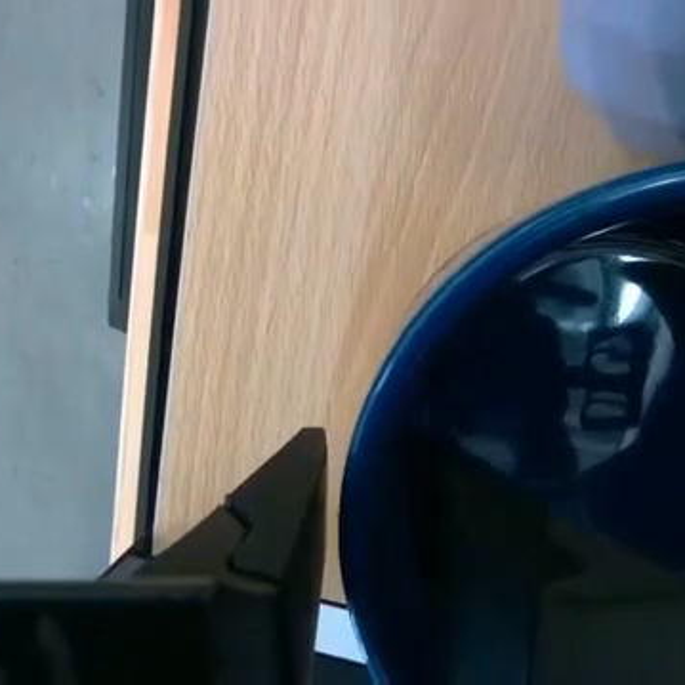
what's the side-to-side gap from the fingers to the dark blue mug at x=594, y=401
Right 5.2 cm.
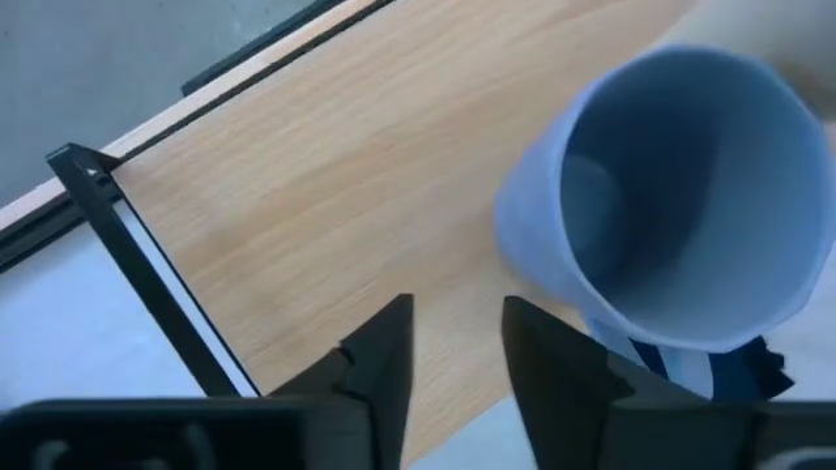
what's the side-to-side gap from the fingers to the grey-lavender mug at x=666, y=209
Right 8.7 cm.
